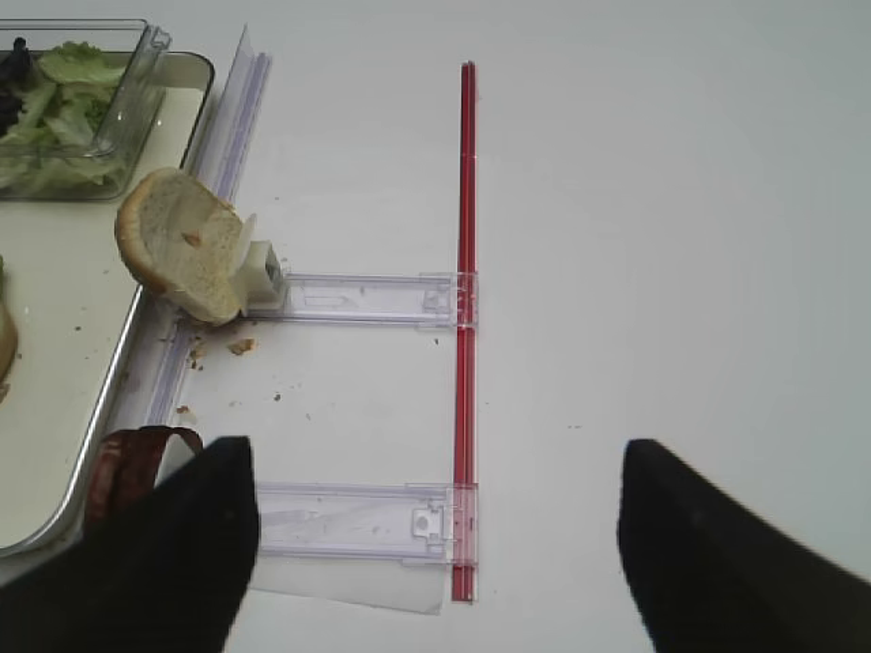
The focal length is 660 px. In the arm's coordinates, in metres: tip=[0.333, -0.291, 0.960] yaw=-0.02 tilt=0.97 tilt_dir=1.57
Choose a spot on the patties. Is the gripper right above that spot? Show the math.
Patties: at (129, 463)
Where the gripper would land: (450, 651)
Gap right in the picture ≈ -0.136 m
Gap up in the picture ≈ 0.065 m
Picture right, in the arm's axes = (cos(yaw), sin(yaw)) = (cos(-0.02), sin(-0.02)) = (1.000, -0.020)
Picture up, in the arm's axes = (-sin(yaw), cos(yaw)) = (0.020, 1.000)
Move = gap right × picture right + gap up × picture up = -0.136 × (1.000, -0.020) + 0.065 × (0.020, 1.000) = (-0.135, 0.068) m
New position = tip + move = (0.333, -0.291) + (-0.135, 0.068) = (0.198, -0.223) m
Length of the move = √((-0.135)² + 0.068²) = 0.151 m
Lined up (within 0.02 m)? 0.151 ≥ 0.02, so no
